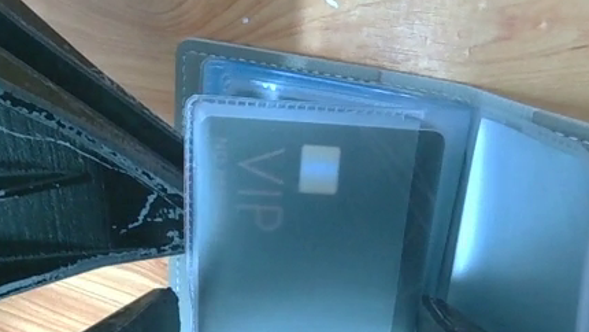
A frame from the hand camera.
(1) Quick check: fingertips to the grey credit card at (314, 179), along the approach axis, how far? Answer in inches.
Solution: 0.5 inches
(2) how far left or right do the fingers have to go to be in line with the grey credit card
Answer in inches.
Solution: Right by 0.2 inches
